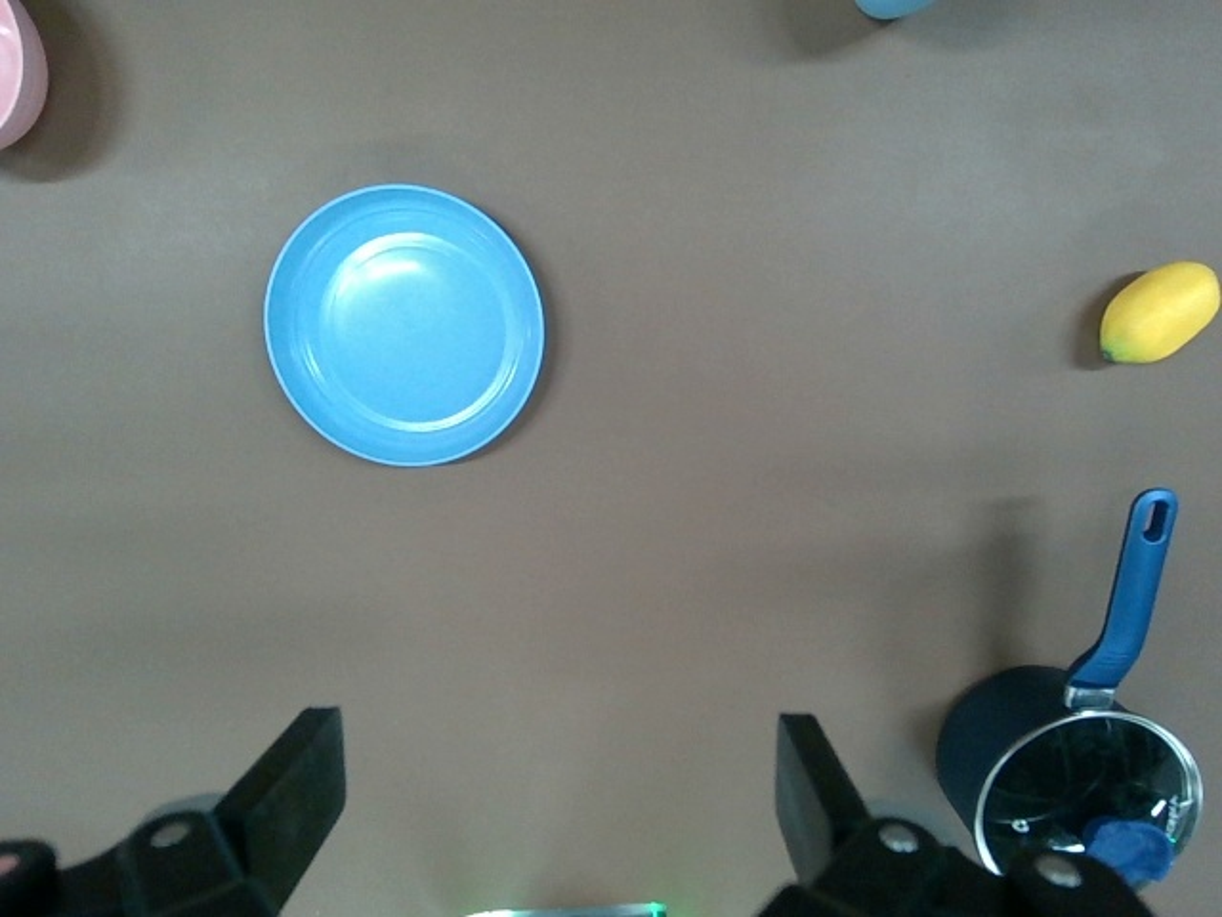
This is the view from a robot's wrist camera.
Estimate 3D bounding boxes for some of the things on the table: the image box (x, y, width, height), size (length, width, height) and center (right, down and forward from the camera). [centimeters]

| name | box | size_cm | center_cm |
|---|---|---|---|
| blue plate | [265, 185, 279, 281] | [19.7, 19.7, 1.5] | [-15.0, -9.4, 54.5] |

